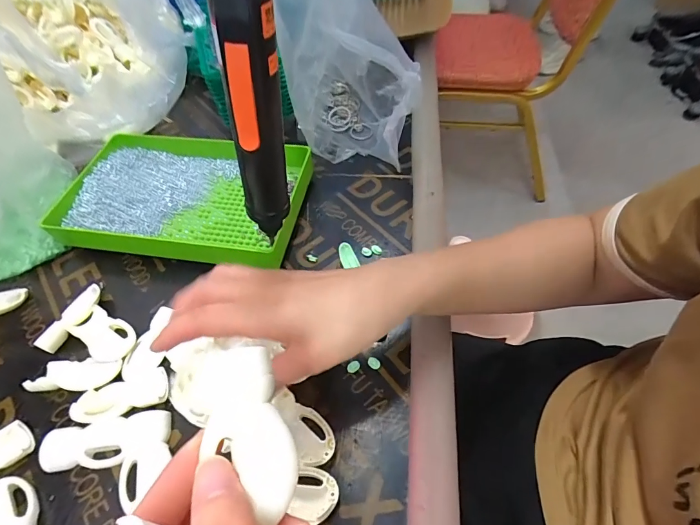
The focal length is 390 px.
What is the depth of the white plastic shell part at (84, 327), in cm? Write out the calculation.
Edges: (36, 347), (99, 284)
Actual size ≈ 7.9 cm
Size in the image = √((99 - 36)² + (347 - 284)²) = 89 px
Depth = focal length × actual size / size in the image = 390 × 7.9 / 89 = 34.6 cm
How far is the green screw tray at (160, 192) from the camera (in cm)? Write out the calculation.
Edges: (66, 190), (301, 208)
Actual size ≈ 25.2 cm
Size in the image = √((301 - 66)² + (208 - 190)²) = 236 px
Depth = focal length × actual size / size in the image = 390 × 25.2 / 236 = 41.6 cm
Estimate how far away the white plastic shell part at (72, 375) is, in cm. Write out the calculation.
Edges: (22, 382), (111, 380)
Actual size ≈ 7.3 cm
Size in the image = √((111 - 22)² + (382 - 380)²) = 89 px
Depth = focal length × actual size / size in the image = 390 × 7.3 / 89 = 32.0 cm
